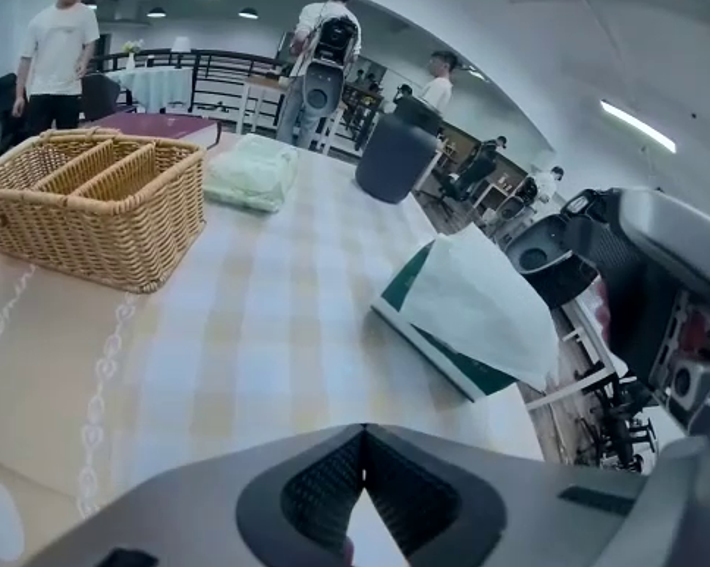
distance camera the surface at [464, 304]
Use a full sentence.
As far as I can tell, the surface at [464, 304] is 19.1 centimetres from the camera.
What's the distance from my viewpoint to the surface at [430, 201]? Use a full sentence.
Looking through the camera, the surface at [430, 201] is about 322.9 centimetres away.
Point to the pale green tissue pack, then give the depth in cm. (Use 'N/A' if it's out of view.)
[250, 173], 25.9 centimetres
